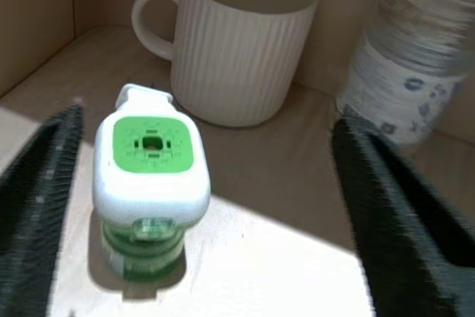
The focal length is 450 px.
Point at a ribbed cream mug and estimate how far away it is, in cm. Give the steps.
Pixel: (224, 51)
Opposite edges: (133, 5), (298, 60)
Apparent size = sqrt((298 - 133)^2 + (60 - 5)^2) = 174 px
Actual size ≈ 12.5 cm
Distance = focal length * actual size / apparent size = 450 * 12.5 / 174 = 32.3 cm
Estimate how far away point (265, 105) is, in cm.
32.5
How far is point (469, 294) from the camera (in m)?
0.07
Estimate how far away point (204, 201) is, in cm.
18.5
